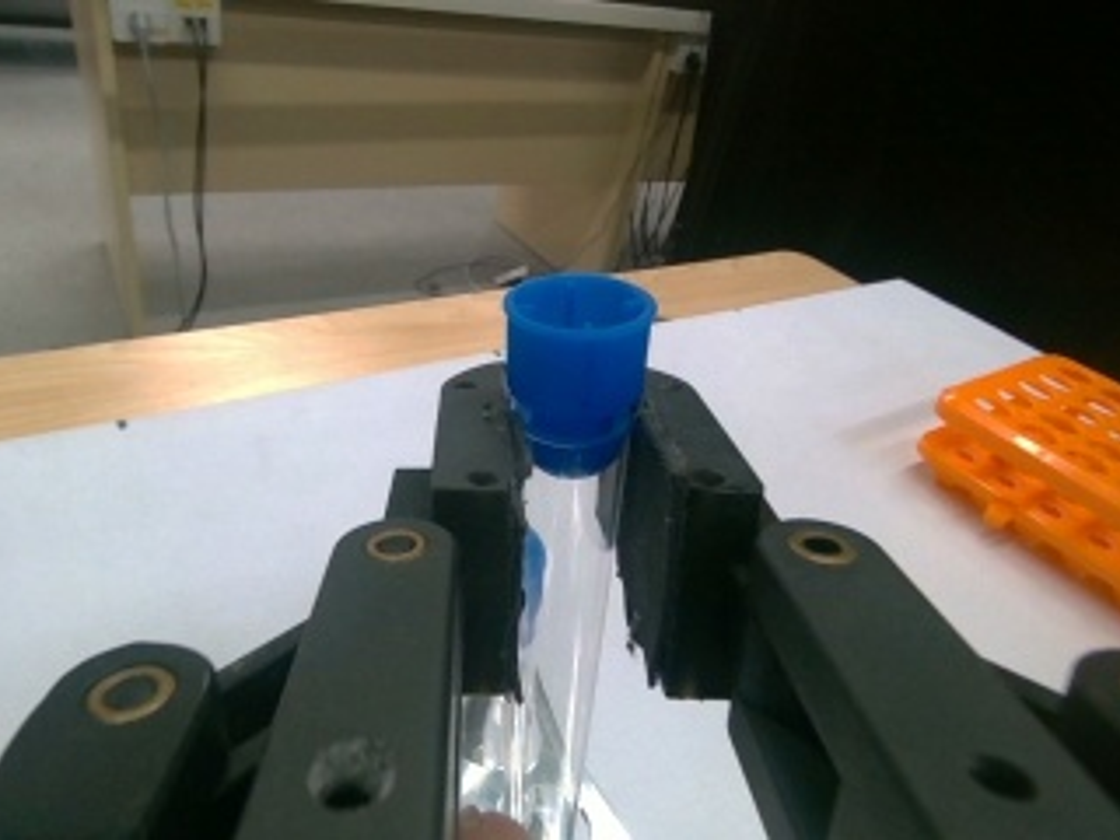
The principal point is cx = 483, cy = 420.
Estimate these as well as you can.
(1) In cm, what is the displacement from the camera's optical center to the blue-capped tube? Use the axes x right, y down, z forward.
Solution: (1.1, 1.7, 10.0)
